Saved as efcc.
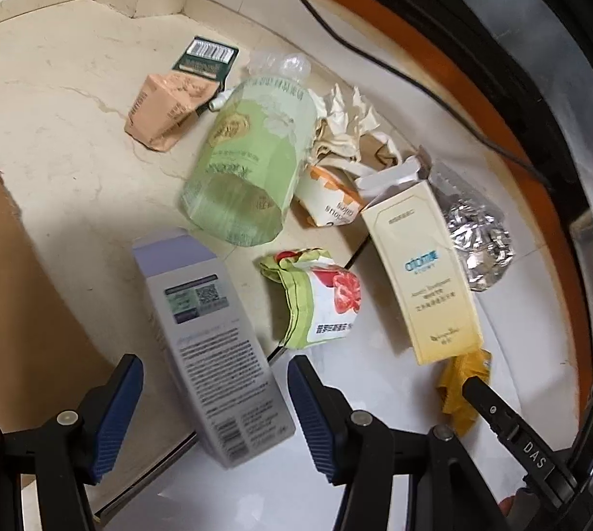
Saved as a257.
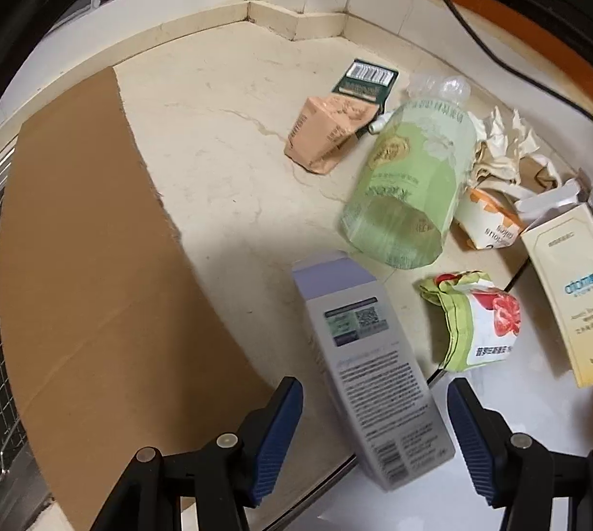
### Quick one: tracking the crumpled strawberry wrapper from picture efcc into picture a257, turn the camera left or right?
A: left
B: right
B

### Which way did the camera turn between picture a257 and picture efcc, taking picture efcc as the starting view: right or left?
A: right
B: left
B

